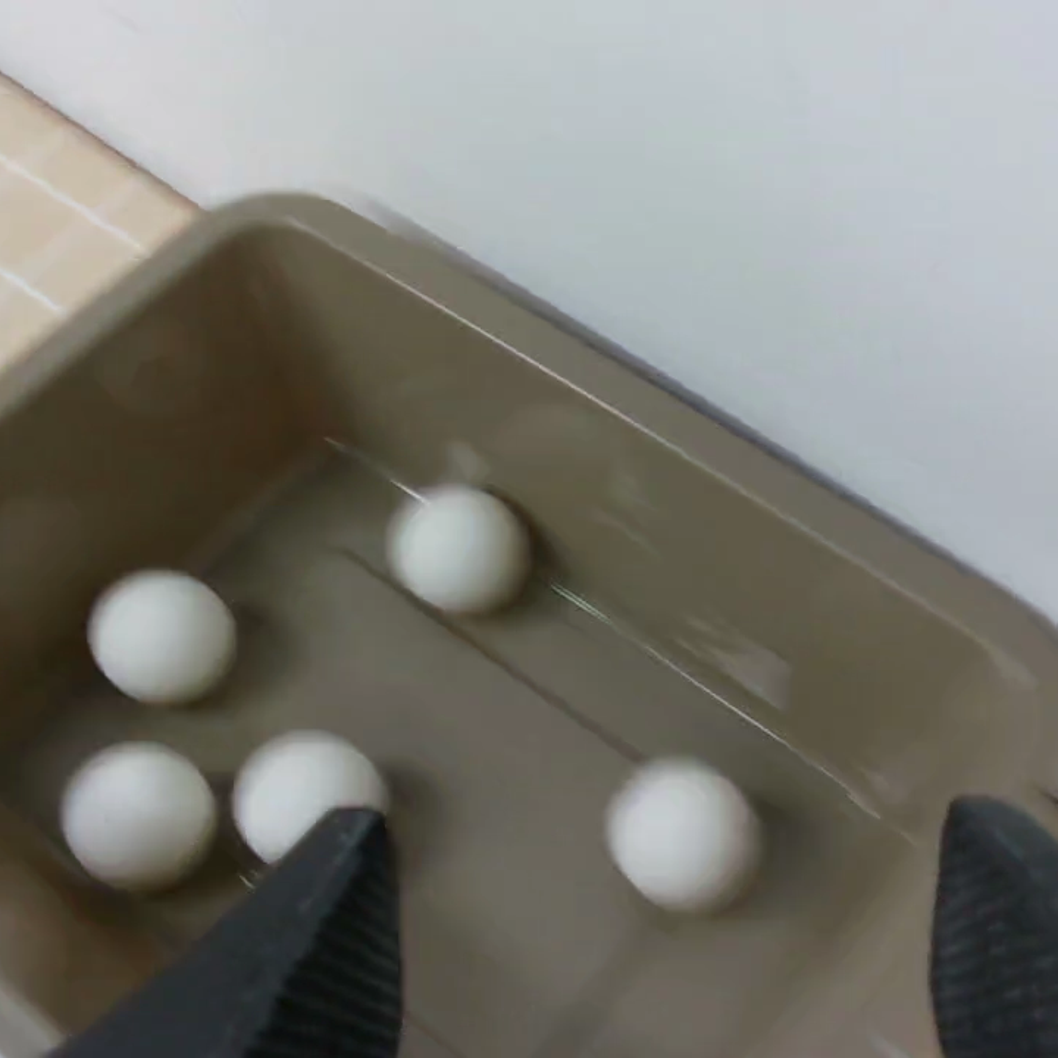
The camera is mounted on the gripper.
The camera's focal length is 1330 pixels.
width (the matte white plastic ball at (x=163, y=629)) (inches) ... 1.7
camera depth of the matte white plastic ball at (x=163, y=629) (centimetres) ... 41.2
